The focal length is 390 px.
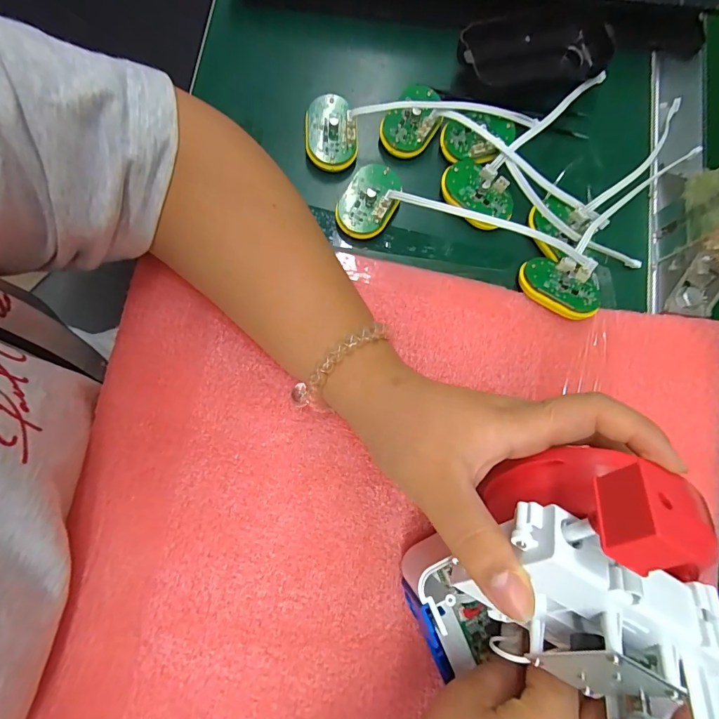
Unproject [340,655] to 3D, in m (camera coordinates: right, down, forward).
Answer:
(-0.011, 0.169, 0.224)

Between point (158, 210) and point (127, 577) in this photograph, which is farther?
point (127, 577)

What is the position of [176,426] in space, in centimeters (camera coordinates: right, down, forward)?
(-11.1, 4.1, 23.8)

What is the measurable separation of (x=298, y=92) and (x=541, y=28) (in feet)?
0.610

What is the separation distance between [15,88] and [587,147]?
13.39 inches

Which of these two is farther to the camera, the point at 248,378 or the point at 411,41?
the point at 411,41

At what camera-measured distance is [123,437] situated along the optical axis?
235 millimetres

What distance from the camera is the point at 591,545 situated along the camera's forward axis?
0.438 feet

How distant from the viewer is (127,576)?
0.223m

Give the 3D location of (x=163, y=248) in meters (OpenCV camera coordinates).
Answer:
(-0.110, -0.063, 0.221)

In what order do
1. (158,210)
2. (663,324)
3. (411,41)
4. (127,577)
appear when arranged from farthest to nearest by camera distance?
1. (411,41)
2. (663,324)
3. (127,577)
4. (158,210)

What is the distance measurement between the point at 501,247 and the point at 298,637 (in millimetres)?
280

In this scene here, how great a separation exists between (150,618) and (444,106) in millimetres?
363

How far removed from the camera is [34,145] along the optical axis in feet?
0.541

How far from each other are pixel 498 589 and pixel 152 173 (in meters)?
0.235

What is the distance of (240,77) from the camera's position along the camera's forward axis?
32.2cm

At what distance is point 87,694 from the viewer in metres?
0.212

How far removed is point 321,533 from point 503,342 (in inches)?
6.49

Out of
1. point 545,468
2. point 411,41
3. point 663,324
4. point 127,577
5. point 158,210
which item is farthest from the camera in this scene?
point 411,41

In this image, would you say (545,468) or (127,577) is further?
(127,577)

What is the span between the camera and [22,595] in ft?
0.615

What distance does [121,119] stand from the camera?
0.182 meters

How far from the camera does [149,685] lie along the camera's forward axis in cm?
21.4
